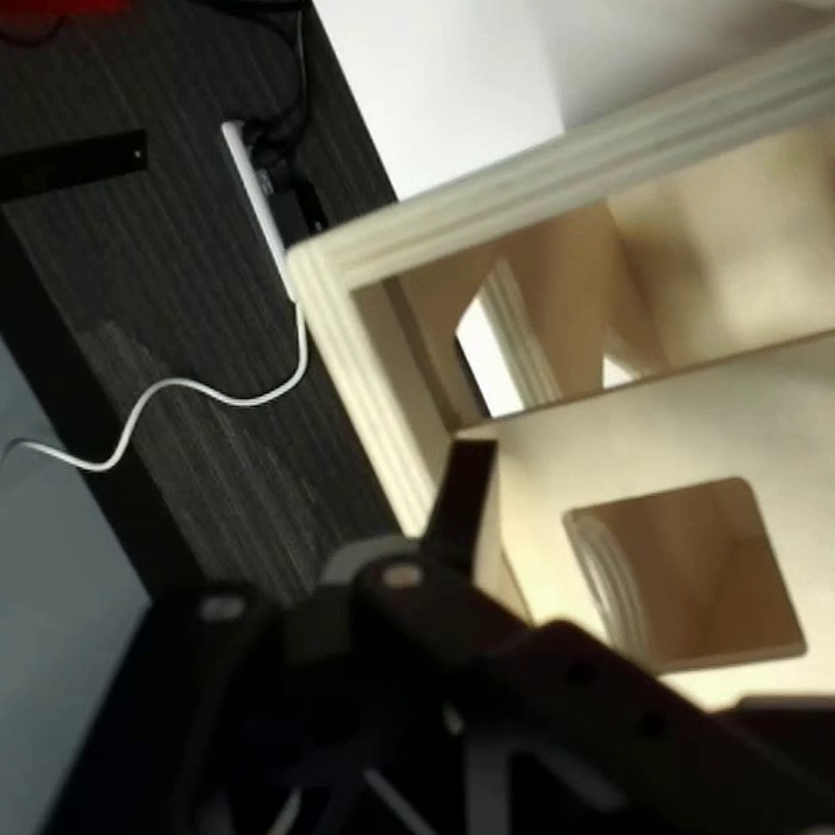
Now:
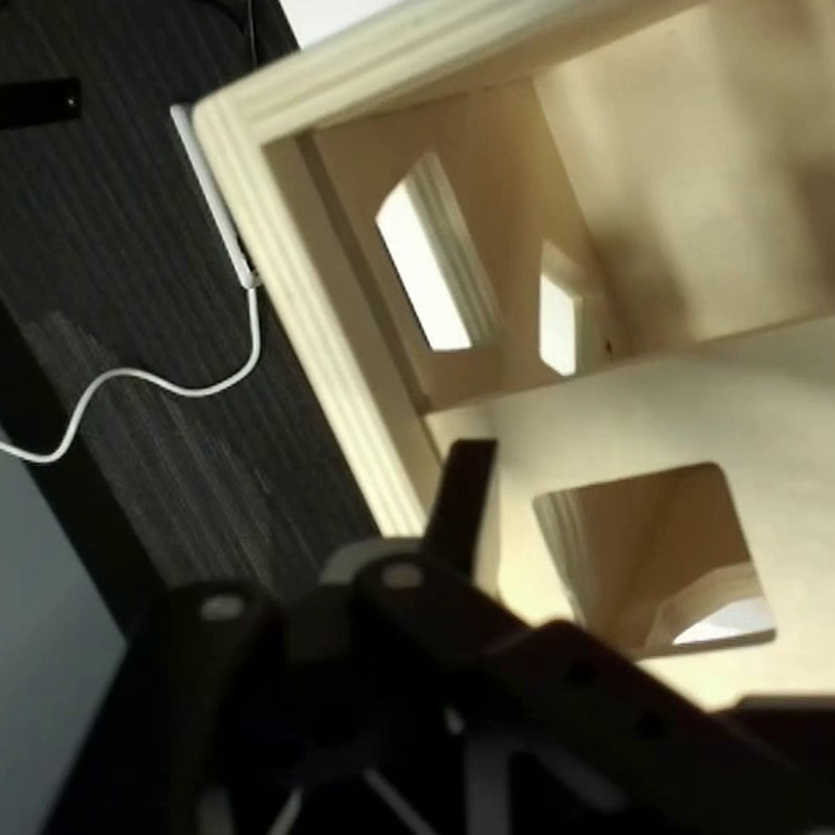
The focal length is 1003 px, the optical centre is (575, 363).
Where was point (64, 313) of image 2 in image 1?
[118, 324]
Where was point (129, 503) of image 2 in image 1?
[178, 509]
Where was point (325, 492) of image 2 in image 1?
[370, 502]
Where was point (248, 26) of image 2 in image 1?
[297, 46]
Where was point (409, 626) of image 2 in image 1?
on the gripper
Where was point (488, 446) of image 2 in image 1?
on the gripper
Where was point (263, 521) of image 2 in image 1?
[308, 529]
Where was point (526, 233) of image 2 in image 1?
[589, 324]
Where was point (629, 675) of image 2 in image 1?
on the gripper
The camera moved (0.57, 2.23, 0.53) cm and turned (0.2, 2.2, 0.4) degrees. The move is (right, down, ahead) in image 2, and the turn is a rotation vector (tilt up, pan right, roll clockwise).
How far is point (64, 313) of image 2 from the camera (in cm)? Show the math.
In image 1: (118, 324)
Lens distortion: small
Without the rotation = (118, 324) rotated by (-0.2, -2.2, -0.4) degrees = (70, 330)
Shift in y = 330 - 313 = 17 px
Pixels from centre = 330 - 363 = -33 px
Depth = (focal length × move down - pixels from centre × move ahead) / shift = (1003 × 2.23 - (-33) × 0.53) / 17 = (2236.69 - (-17.49)) / 17 = 2254.18 / 17 = 132.6 cm
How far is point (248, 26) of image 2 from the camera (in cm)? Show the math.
In image 1: (297, 46)
Lens distortion: small
Without the rotation = (297, 46) rotated by (-0.2, -2.2, -0.4) degrees = (253, 48)
Shift in y = 48 - 26 = 22 px
Pixels from centre = 48 - 363 = -315 px
Depth = (focal length × move down - pixels from centre × move ahead) / shift = (1003 × 2.23 - (-315) × 0.53) / 22 = (2236.69 - (-166.95)) / 22 = 2403.64 / 22 = 109.3 cm
